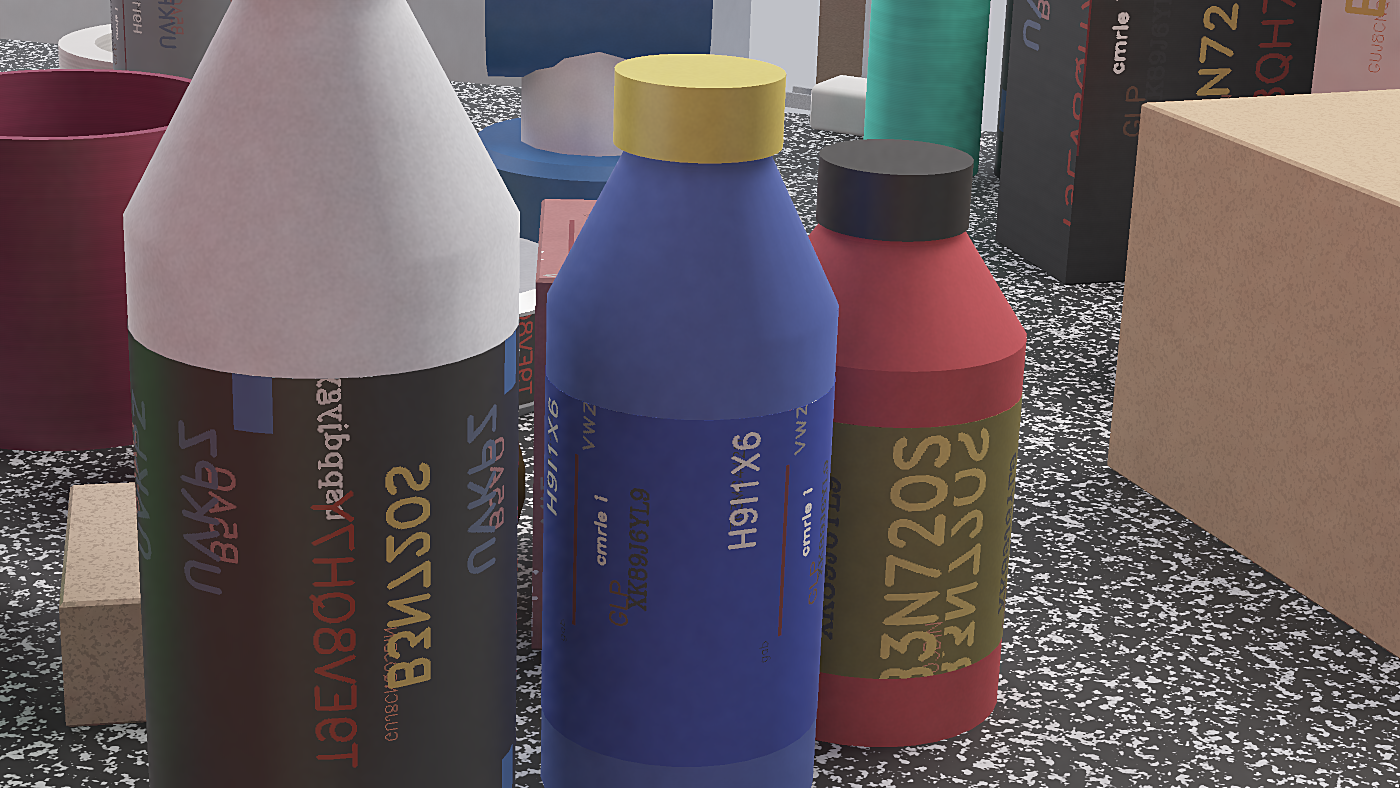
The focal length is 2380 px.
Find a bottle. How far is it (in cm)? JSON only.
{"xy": [687, 449], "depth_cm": 41.0}
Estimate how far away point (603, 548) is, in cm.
42.1
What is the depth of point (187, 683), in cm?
37.9
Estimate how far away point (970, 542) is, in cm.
46.4
